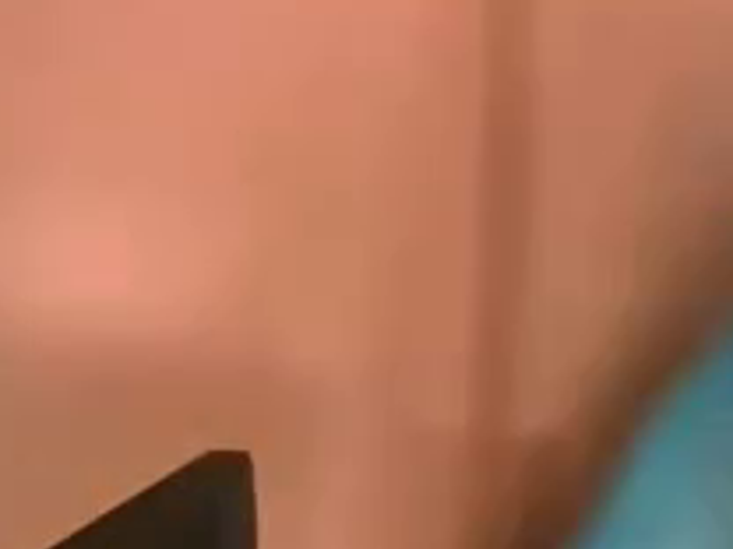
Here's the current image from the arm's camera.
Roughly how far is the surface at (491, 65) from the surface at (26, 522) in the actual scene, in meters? It comes to 0.078 meters.
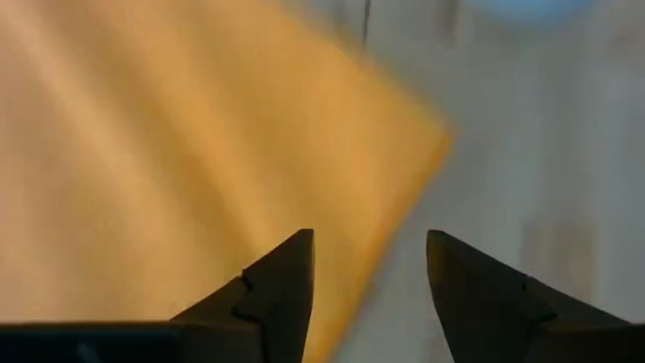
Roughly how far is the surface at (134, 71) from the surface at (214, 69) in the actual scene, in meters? It comes to 0.030 meters.
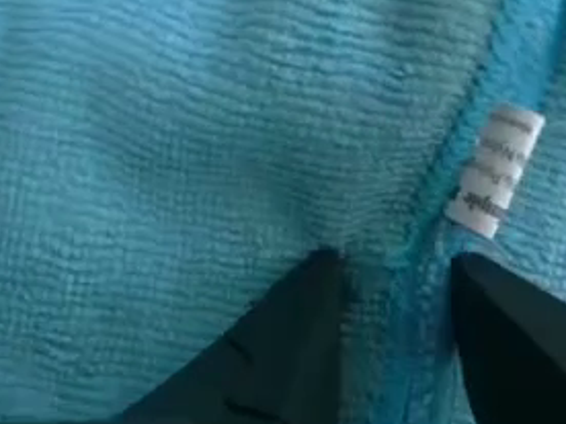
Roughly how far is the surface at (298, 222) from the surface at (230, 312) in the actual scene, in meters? It comes to 0.017 meters.
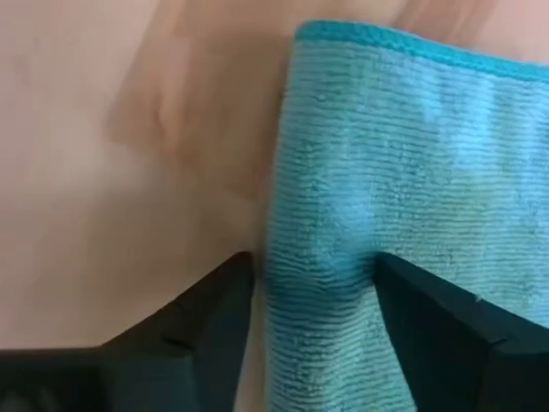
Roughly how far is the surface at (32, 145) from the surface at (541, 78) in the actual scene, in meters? It comes to 0.137 meters.
